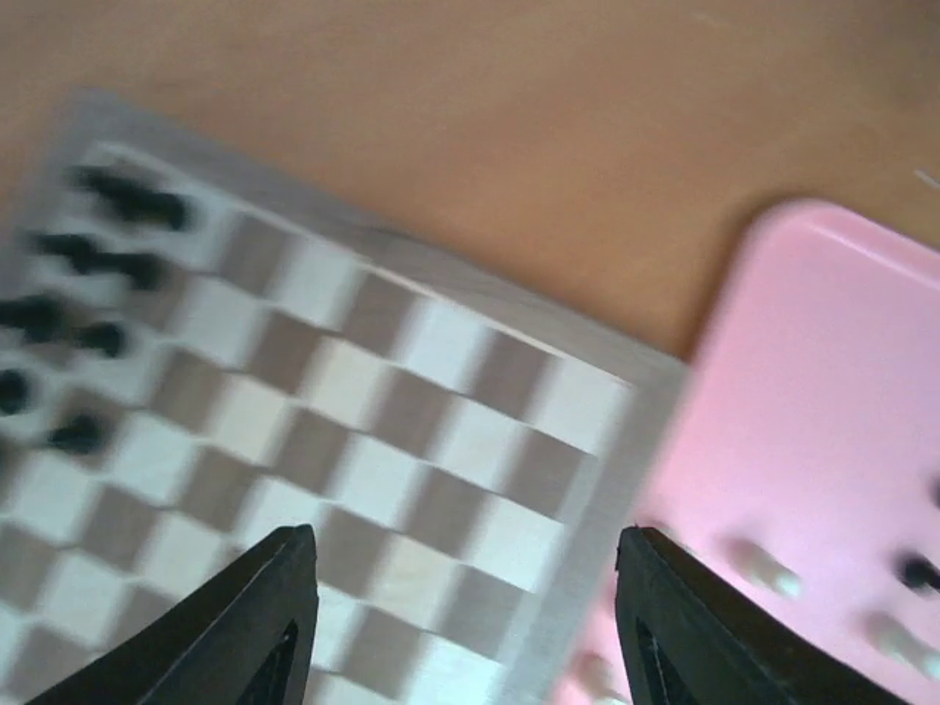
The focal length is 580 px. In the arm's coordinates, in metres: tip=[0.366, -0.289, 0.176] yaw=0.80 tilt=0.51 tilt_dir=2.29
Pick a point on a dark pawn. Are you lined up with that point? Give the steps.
Dark pawn: pixel (132, 199)
Going straight down, the gripper lands at: (453, 465)
Gap right in the image: about -0.131 m
Gap up in the image: about 0.108 m
Image right, in the arm's axes = (cos(yaw), sin(yaw)) = (cos(0.80), sin(0.80)) = (0.697, 0.717)
Image up, in the arm's axes = (-sin(yaw), cos(yaw)) = (-0.717, 0.697)
Move = gap right * image right + gap up * image up = -0.131 * (0.697, 0.717) + 0.108 * (-0.717, 0.697) = (-0.169, -0.019) m
Target = tip + move = (0.366, -0.289) + (-0.169, -0.019) = (0.197, -0.308) m
Length of the move = sqrt((-0.169)^2 + (-0.019)^2) = 0.170 m
Lined up (within 0.02 m)? 0.170 >= 0.02, so no
